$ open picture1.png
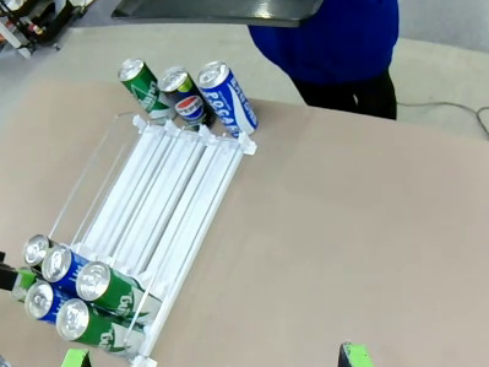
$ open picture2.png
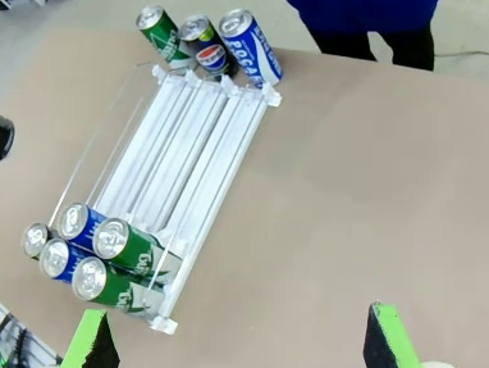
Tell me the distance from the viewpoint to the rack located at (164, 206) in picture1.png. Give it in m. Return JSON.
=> {"estimate_m": 0.7}
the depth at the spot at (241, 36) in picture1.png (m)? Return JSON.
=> {"estimate_m": 2.2}
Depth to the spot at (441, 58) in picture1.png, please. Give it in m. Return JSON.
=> {"estimate_m": 1.7}
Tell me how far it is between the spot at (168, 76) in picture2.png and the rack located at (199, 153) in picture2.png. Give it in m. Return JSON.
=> {"estimate_m": 0.2}
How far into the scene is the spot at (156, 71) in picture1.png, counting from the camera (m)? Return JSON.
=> {"estimate_m": 2.2}
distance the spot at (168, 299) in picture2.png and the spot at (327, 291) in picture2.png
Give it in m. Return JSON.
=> {"estimate_m": 0.2}
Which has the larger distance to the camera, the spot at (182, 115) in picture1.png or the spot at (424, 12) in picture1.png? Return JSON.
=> {"estimate": "spot at (424, 12) in picture1.png"}
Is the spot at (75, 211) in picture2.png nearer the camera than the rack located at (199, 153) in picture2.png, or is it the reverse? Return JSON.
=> {"estimate": "spot at (75, 211) in picture2.png"}
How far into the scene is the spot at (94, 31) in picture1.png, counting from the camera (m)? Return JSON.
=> {"estimate_m": 2.7}
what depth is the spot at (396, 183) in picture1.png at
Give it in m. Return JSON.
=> {"estimate_m": 0.6}
